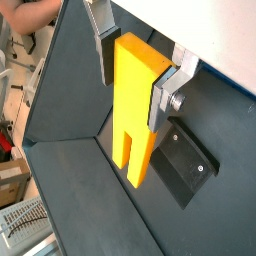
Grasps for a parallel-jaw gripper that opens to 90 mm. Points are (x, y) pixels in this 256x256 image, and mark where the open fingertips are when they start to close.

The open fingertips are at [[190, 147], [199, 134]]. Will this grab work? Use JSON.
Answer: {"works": true}

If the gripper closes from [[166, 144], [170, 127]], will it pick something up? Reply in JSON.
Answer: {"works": false, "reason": "misses"}

